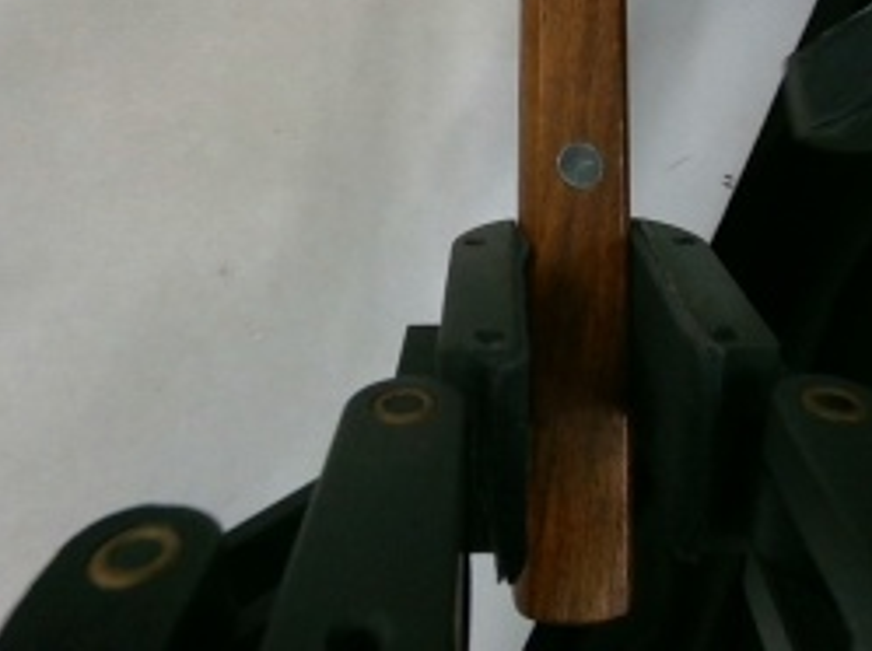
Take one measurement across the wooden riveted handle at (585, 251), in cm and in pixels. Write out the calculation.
Physical size ≈ 1.1 cm
Opposite edges: (534, 251), (625, 251)
Apparent size = 625 - 534 = 91 px
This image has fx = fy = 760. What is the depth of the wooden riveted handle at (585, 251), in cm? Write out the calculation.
Distance = focal length * physical size / apparent size = 760 * 1.1 / 91 = 9.2 cm
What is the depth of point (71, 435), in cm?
14.4
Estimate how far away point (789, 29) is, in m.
0.170
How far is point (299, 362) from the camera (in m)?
0.151
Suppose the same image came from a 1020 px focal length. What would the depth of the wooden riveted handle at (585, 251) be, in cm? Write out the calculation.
Distance = focal length * physical size / apparent size = 1020 * 1.1 / 91 = 12.3 cm
